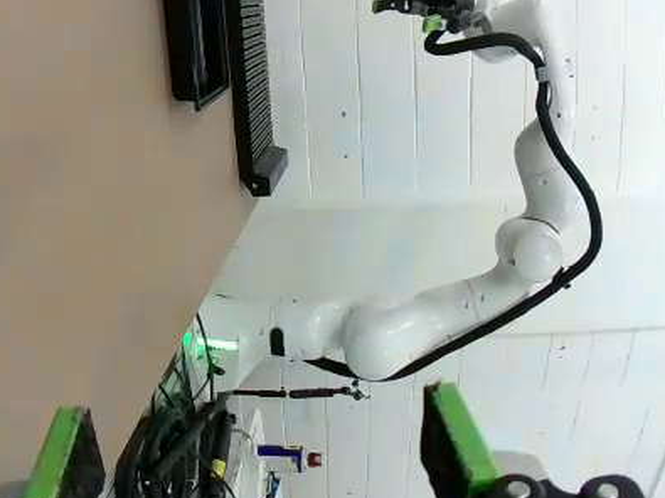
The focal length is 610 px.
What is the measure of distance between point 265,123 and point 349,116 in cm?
110.2

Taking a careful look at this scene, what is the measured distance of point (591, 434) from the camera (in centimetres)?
244.9

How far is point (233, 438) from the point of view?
1.289 m

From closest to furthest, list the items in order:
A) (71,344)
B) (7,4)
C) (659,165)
(7,4)
(71,344)
(659,165)

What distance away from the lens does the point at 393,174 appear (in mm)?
2111

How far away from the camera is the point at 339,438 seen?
2581 mm

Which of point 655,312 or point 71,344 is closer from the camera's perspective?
point 71,344

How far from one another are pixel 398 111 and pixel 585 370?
50.75 inches

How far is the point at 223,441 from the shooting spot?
119.7cm

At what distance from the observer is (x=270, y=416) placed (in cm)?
256.7

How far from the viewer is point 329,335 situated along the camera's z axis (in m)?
1.104

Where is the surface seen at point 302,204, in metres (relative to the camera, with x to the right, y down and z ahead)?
(-0.108, -0.160, 2.177)

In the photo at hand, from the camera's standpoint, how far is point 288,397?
2330 millimetres

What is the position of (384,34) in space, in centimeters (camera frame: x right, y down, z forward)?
(18.2, -71.0, 193.5)

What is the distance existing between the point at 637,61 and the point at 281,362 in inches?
69.56

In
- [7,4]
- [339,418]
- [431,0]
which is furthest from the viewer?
[339,418]

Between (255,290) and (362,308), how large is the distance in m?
1.262

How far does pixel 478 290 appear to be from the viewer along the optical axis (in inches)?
41.29

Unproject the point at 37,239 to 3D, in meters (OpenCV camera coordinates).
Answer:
(-0.186, -0.005, 0.354)

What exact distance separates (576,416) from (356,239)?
1242 mm

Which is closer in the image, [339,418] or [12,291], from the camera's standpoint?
[12,291]

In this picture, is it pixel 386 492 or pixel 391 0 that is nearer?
pixel 391 0

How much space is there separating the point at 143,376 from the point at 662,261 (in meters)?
2.109
